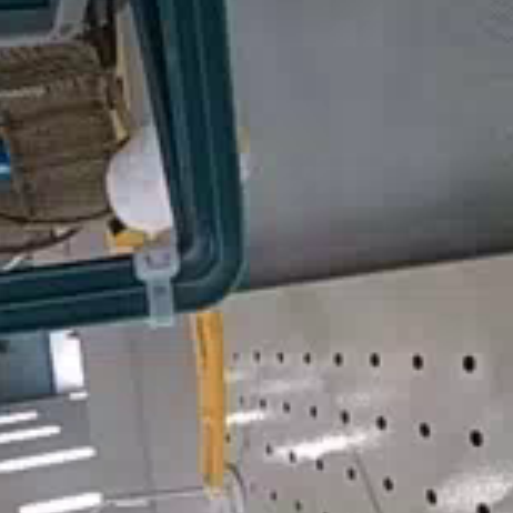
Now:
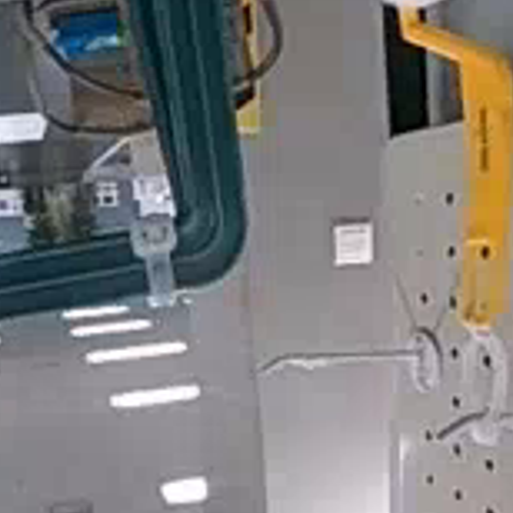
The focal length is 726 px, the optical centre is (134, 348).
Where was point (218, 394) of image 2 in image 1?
[119, 503]
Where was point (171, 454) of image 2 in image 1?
out of view
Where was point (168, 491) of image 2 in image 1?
out of view
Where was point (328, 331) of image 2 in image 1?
hidden
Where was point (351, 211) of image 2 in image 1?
hidden
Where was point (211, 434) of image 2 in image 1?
out of view
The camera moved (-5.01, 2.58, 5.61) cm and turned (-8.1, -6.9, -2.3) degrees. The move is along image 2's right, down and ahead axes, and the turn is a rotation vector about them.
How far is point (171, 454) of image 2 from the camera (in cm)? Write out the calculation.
In image 1: out of view, so can't triangulate
Estimated depth ≈ 381.3 cm
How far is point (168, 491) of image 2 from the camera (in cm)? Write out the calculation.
In image 1: out of view, so can't triangulate
Estimated depth ≈ 362.6 cm
